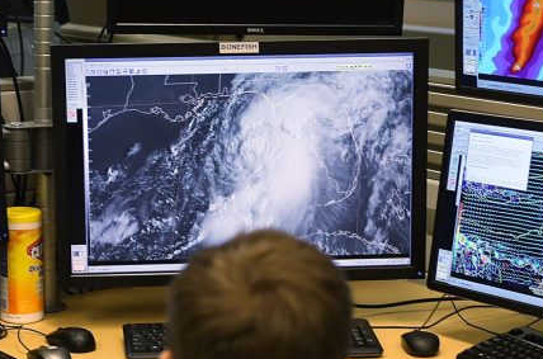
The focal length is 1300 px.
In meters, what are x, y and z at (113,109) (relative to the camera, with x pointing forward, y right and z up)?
(2.19, -0.27, 0.12)

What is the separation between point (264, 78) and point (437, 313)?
540 millimetres

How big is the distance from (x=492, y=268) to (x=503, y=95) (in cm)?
29

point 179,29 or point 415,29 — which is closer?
point 179,29

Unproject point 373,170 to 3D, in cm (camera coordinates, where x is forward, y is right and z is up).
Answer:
(227, 18, 1)

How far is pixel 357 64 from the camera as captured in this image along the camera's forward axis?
2.25 m

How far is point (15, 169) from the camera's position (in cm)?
224

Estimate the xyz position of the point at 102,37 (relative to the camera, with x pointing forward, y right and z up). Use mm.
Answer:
(2628, -341, 286)

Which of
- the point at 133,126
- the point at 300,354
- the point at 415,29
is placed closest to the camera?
the point at 300,354

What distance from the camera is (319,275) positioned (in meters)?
1.08

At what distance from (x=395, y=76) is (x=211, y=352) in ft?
4.18

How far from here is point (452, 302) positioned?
2.43 m

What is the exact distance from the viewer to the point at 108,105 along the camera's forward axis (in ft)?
7.19

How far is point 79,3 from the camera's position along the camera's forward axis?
3.26m

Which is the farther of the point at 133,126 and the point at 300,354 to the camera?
the point at 133,126

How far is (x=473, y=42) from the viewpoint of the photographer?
2.24 metres

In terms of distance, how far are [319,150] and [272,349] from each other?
1.22m

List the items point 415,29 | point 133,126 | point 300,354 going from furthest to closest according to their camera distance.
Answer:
point 415,29 > point 133,126 > point 300,354

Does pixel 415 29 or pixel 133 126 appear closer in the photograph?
pixel 133 126

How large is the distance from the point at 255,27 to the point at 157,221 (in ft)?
1.29

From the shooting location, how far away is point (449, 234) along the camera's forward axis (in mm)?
2227

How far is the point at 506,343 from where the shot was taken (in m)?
2.15

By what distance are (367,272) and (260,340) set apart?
1.25m
